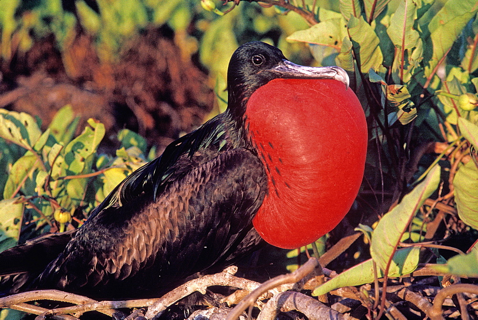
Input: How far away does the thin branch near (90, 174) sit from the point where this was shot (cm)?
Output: It's about 123.8 cm away.
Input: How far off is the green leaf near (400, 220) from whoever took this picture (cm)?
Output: 80.0 cm from the camera.
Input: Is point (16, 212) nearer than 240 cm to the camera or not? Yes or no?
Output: Yes.
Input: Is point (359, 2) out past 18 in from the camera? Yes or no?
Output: Yes.
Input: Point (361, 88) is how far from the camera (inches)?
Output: About 43.1 in.
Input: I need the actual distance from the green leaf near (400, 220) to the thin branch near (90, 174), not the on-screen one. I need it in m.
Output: roughly 0.605 m
